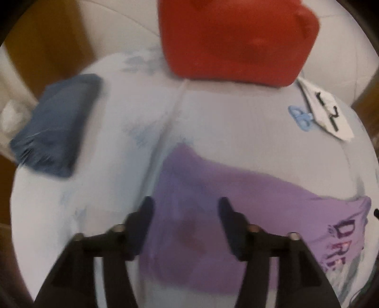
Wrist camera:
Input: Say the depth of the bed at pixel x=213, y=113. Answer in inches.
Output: 9.0 inches.
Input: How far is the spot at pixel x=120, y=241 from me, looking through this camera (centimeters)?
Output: 7.0 centimeters.
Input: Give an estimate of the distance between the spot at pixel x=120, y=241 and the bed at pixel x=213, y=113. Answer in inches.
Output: 8.5 inches.
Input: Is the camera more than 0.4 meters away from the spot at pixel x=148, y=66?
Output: No.
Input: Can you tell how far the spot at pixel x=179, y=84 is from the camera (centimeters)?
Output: 25.6 centimeters.
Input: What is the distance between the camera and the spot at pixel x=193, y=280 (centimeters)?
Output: 13.4 centimeters.
